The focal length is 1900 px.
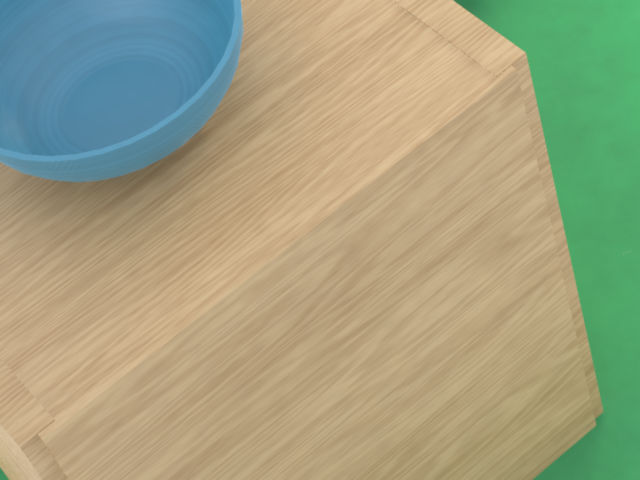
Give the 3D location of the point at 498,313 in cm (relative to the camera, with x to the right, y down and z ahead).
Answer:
(8.7, 3.6, 92.5)

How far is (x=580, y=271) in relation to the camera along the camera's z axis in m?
1.118

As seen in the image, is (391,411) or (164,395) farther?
(391,411)

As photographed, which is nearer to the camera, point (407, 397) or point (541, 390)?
point (407, 397)

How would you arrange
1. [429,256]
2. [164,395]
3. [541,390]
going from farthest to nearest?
[541,390] > [429,256] > [164,395]

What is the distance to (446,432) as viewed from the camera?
0.956 metres

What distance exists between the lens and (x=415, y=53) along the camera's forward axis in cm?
84.2

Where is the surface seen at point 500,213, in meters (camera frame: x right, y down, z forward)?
(0.084, -0.012, 0.877)

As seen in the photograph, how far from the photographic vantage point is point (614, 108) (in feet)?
3.893

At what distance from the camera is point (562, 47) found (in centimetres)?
122.7

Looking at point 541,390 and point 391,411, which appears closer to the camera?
point 391,411

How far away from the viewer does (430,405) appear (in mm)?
933

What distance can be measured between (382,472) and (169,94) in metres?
0.222

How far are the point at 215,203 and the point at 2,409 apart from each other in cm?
12.7

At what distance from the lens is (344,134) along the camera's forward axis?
82.3cm

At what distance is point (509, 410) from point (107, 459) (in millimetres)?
265

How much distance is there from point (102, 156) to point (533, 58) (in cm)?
50.5

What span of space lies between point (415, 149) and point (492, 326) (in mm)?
150

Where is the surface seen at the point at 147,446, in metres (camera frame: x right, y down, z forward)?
(-0.074, 0.088, 0.808)

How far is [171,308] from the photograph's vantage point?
2.584 feet

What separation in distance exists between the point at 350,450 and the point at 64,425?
0.188 meters

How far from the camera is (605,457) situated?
1039 mm

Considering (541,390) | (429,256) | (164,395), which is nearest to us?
(164,395)
